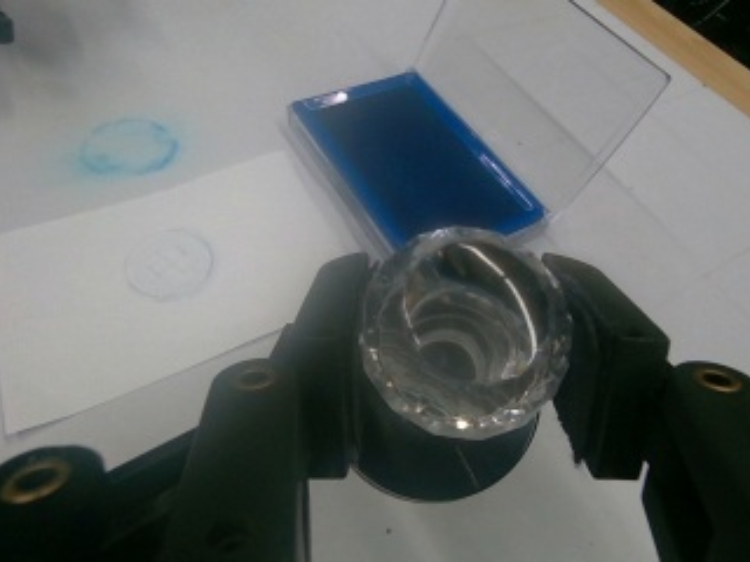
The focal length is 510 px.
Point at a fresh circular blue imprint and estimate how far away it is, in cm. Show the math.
Pixel: (130, 146)
Opposite edges: (83, 147), (176, 147)
Size in the image = 176 − 83 = 93 px
Actual size ≈ 4.8 cm
Depth = focal length × actual size ÷ size in the image = 510 × 4.8 ÷ 93 = 26.3 cm
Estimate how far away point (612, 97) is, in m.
0.242
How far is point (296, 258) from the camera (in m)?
0.247
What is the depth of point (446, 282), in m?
0.092
